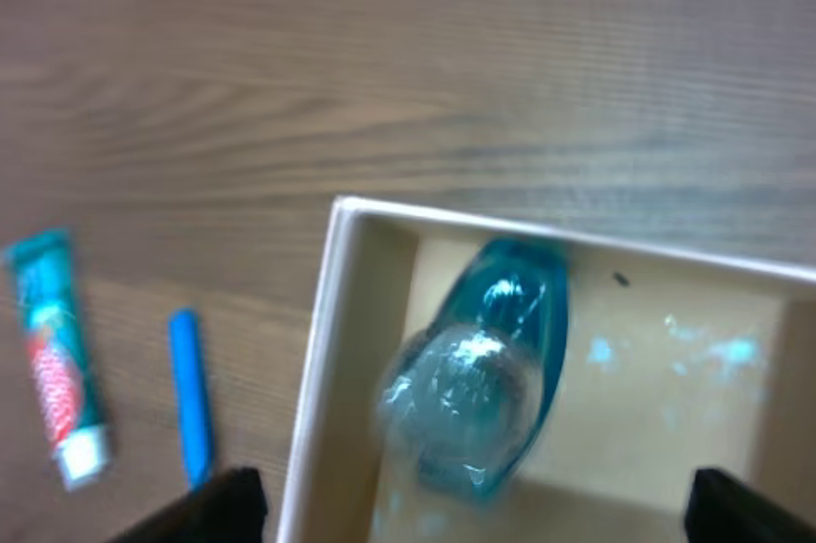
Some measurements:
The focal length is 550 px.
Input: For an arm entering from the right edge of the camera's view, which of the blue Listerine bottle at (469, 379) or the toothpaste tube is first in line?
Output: the blue Listerine bottle
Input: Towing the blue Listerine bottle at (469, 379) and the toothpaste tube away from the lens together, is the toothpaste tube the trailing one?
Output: no
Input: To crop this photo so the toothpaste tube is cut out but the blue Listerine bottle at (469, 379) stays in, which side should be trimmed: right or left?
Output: left
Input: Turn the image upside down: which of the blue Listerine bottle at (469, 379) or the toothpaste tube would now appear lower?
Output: the toothpaste tube
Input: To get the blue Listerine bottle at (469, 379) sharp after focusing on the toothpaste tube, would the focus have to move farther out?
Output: no
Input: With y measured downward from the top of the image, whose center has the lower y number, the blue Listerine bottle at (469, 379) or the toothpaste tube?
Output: the toothpaste tube
